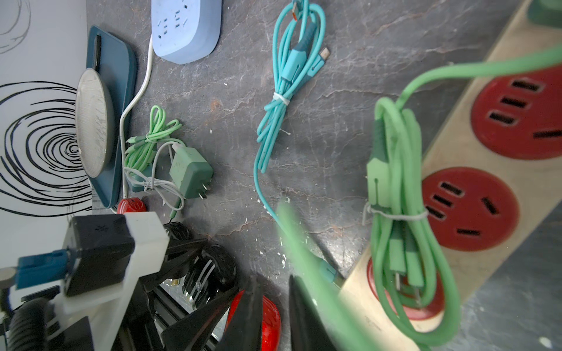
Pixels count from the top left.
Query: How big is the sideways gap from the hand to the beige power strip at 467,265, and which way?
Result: 3.5 in right.
